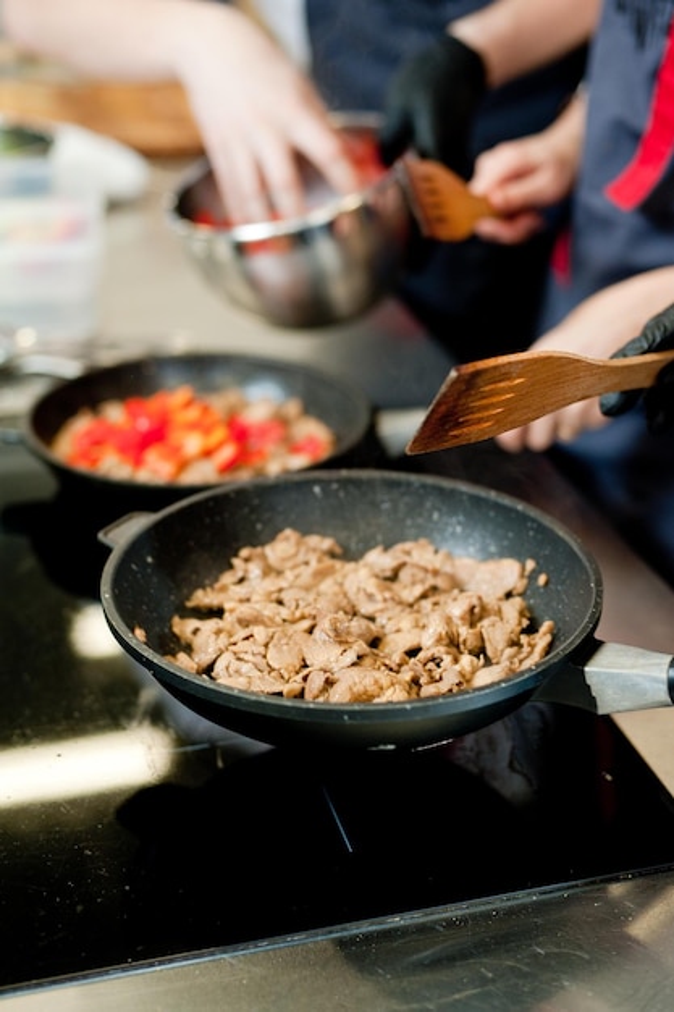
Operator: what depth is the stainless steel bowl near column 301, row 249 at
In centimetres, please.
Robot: ~150 cm.
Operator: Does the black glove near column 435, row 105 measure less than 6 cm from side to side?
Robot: No.
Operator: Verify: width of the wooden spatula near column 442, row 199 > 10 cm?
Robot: No.
